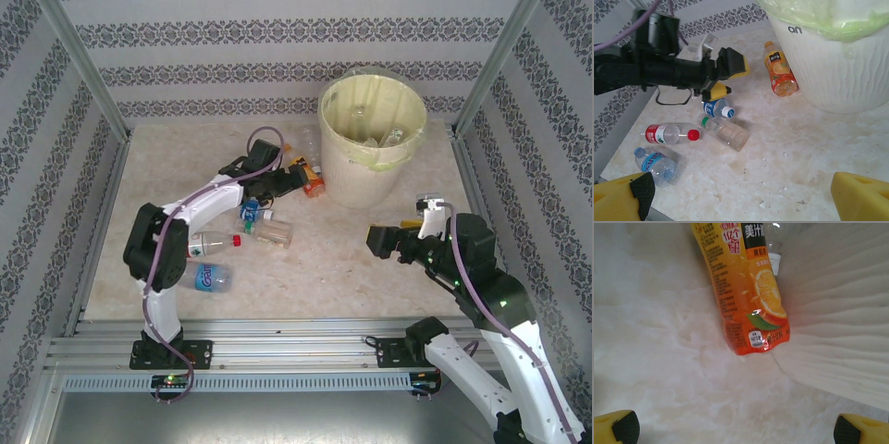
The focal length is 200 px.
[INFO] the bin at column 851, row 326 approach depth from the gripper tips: 3 in
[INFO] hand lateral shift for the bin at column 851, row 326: right 3 in
